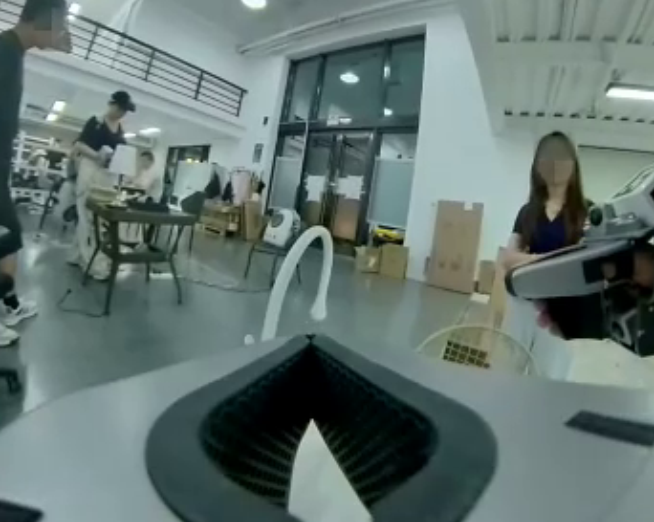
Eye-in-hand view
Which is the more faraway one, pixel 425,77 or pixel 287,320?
Pixel 425,77
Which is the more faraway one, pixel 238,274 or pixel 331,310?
Pixel 238,274
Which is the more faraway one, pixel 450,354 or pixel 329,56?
Pixel 329,56
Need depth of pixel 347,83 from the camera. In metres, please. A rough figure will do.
About 5.3 metres
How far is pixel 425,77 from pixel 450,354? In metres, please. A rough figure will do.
About 4.1 metres
